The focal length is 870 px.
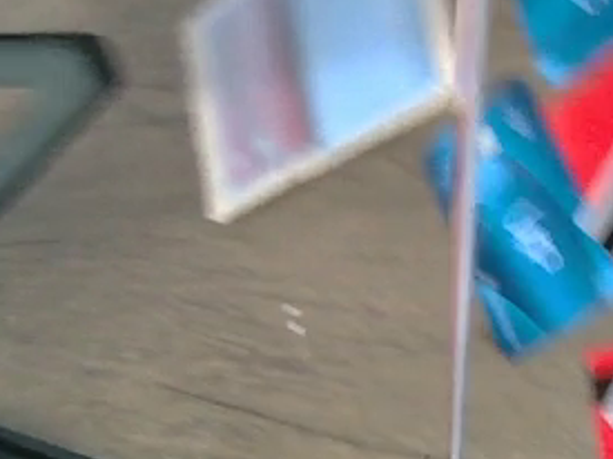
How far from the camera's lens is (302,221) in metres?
0.375

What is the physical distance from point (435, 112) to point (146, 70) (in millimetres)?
212

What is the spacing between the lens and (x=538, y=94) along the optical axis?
28.4cm

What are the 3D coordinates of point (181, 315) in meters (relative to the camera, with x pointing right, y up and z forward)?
(-0.059, -0.042, 0.440)

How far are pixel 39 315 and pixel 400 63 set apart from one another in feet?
1.055

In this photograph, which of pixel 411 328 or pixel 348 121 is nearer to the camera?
pixel 411 328

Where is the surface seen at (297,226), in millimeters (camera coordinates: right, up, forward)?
(-3, 2, 377)

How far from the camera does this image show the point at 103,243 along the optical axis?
0.505 meters

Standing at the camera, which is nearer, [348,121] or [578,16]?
[578,16]

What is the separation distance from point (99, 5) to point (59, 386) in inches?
8.81

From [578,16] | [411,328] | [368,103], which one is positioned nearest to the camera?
[578,16]

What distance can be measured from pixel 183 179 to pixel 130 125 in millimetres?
64

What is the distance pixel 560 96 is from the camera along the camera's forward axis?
27.7cm

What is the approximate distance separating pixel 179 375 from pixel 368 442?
0.133 metres

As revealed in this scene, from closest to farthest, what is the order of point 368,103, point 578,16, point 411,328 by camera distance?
point 578,16 → point 411,328 → point 368,103

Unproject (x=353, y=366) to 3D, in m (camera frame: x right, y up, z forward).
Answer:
(0.019, -0.054, 0.347)

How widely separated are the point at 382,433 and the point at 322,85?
14.5cm

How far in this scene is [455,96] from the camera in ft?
1.023

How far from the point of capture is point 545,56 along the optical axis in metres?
0.283

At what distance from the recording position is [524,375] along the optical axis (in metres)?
0.283

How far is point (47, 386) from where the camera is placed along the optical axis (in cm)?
54.6

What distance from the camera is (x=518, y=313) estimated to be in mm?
286
